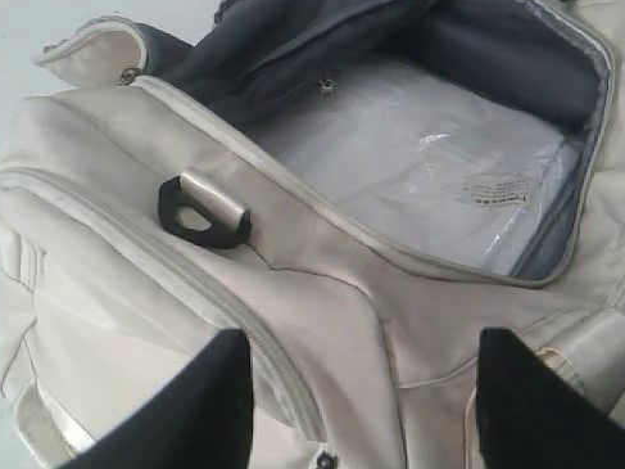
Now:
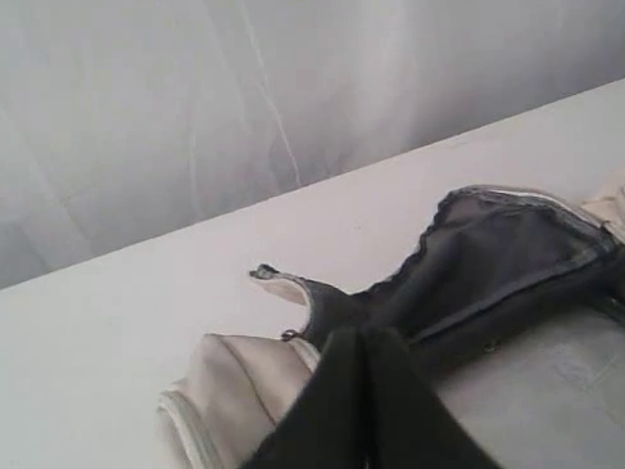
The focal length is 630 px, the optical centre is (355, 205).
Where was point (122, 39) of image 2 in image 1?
out of view
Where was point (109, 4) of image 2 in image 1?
out of view
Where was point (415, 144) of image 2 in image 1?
out of view
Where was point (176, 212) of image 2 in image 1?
out of view
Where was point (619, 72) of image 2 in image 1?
out of view
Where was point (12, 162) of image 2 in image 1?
out of view
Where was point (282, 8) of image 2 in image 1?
out of view
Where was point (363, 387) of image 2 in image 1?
on the gripper
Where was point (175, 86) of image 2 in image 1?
out of view
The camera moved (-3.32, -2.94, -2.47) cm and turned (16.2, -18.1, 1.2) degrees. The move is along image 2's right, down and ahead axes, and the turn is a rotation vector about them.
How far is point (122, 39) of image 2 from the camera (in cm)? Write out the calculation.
Match in image 1: out of view, so can't triangulate
Depth ≈ 74.8 cm
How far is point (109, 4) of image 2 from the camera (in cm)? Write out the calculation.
Match in image 1: out of view, so can't triangulate
Depth ≈ 72.4 cm
